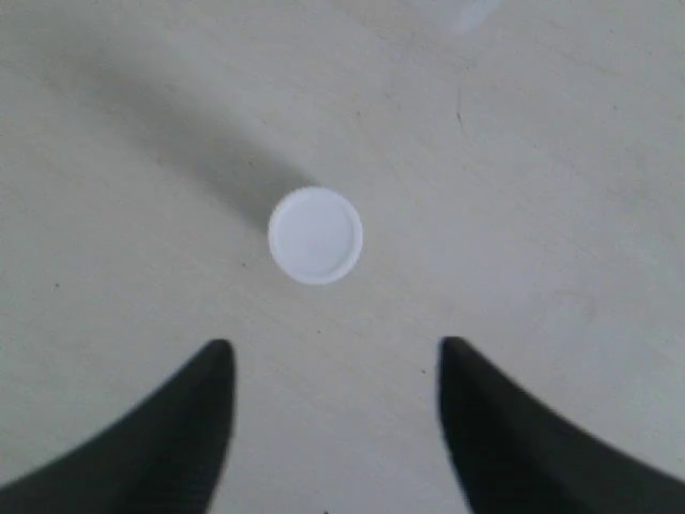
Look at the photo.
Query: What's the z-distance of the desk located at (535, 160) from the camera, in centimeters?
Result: I'd estimate 26.6 centimeters.
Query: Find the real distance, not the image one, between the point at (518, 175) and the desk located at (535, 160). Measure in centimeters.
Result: That's roughly 1.1 centimeters.
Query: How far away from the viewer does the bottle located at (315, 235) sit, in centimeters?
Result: The bottle located at (315, 235) sits about 19.8 centimeters away.
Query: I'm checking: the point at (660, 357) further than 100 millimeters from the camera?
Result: yes
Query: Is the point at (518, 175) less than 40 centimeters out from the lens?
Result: yes
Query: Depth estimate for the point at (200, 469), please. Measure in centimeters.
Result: The camera is 9.2 centimeters from the point at (200, 469).
